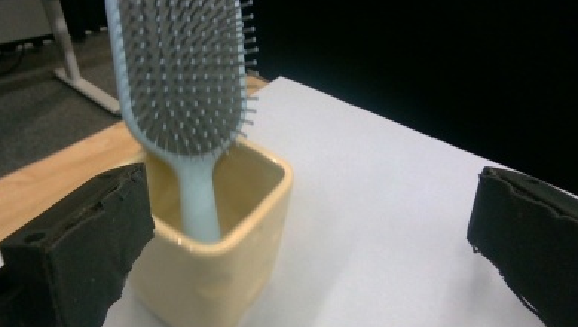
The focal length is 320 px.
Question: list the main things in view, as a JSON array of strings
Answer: ["light blue hairbrush", "cream-yellow square cup", "white surface", "black gripper fingers"]

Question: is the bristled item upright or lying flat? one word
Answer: Upright

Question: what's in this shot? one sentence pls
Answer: A light blue hairbrush stands handle-down in a cream-yellow square cup on a white surface, with black gripper fingers at both sides.

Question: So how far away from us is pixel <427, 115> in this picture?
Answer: Approx. 56.8 centimeters.

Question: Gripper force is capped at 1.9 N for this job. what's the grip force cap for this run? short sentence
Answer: The grip force cap is 1.9 N.

